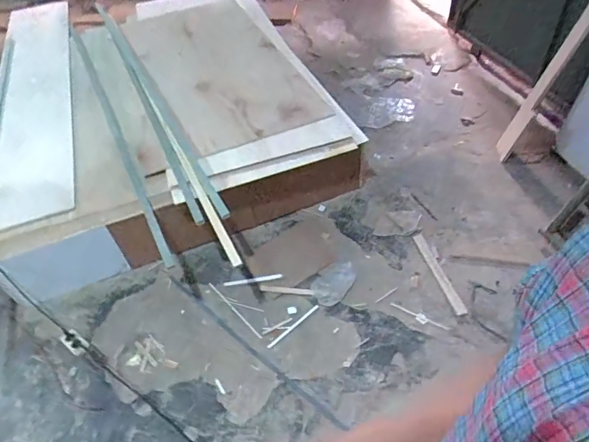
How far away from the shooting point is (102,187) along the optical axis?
1.95 meters

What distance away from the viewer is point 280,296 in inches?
71.73

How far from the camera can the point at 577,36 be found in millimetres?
1640

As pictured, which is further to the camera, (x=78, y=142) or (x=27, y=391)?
(x=78, y=142)

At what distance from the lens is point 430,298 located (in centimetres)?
172.2

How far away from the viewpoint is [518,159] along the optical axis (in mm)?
2070

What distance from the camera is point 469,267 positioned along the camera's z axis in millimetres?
1793

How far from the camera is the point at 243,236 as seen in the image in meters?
2.01

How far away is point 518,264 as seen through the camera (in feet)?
5.88

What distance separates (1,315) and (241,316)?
40.75 inches

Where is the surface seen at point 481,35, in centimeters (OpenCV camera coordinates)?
(108.7, -107.5, 248.0)

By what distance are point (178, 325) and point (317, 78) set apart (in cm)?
146.8

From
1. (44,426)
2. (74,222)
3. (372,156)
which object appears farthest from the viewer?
(372,156)

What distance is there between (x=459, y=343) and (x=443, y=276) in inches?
12.12

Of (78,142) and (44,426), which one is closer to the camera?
(44,426)

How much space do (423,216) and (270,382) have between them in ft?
3.36

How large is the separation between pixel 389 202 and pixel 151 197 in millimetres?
1098

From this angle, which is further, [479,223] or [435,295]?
[479,223]

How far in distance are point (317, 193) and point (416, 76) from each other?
1.11 m

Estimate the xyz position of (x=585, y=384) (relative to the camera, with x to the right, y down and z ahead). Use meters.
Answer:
(0.147, 0.083, 0.216)

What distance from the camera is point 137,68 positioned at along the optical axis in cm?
259.3

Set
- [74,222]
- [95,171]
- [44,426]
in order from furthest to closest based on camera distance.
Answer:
1. [95,171]
2. [74,222]
3. [44,426]

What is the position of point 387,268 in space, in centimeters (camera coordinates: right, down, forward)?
(39.7, 20.2, 182.5)
